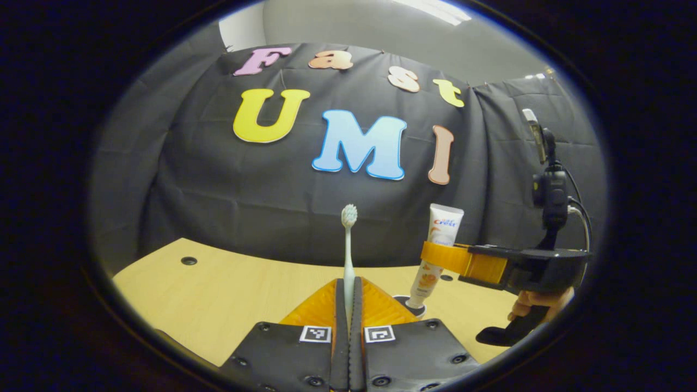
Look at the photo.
Looking at this photo, what's the depth of the point at (471, 187)?
Answer:
688mm
Which one is closer up, the point at (301, 243) or the point at (309, 279)?
Answer:
The point at (309, 279)
the point at (409, 324) further than 38mm from cam
(Y/N)
Answer:
Y
how far away is the point at (378, 157) from the camera in this shot
Answer:
721mm
How far is the point at (471, 187) from the point at (409, 324)?
Answer:
855mm
Could you check if the point at (414, 188) is closer to the camera than 1000mm? (Y/N)
Answer:
Y
